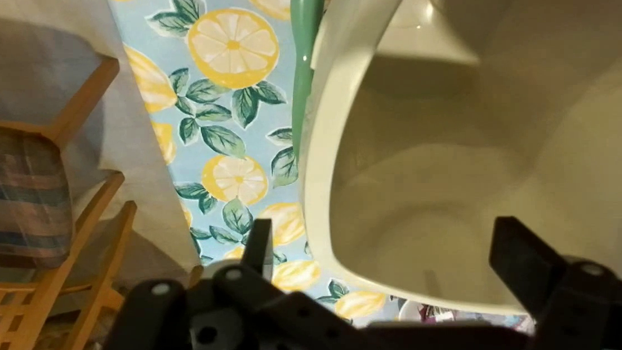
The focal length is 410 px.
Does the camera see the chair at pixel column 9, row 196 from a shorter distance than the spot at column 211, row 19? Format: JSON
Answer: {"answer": false}
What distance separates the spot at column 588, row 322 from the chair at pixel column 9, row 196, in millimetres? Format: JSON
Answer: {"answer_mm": 1066}
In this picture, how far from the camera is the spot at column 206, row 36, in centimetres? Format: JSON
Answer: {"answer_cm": 37}
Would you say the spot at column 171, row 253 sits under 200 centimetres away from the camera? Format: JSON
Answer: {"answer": true}
